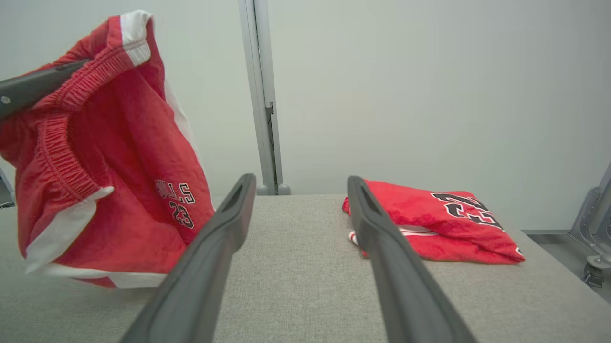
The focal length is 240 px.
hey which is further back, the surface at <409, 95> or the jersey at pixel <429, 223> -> the surface at <409, 95>
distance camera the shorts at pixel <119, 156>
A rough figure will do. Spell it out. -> twenty-two centimetres
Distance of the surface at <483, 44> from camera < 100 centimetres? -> yep
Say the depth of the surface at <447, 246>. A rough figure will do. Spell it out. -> twenty-eight centimetres
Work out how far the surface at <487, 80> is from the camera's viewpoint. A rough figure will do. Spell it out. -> fifty-eight centimetres
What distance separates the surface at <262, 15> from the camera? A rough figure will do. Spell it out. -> fifty-six centimetres
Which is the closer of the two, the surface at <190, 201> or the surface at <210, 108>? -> the surface at <190, 201>
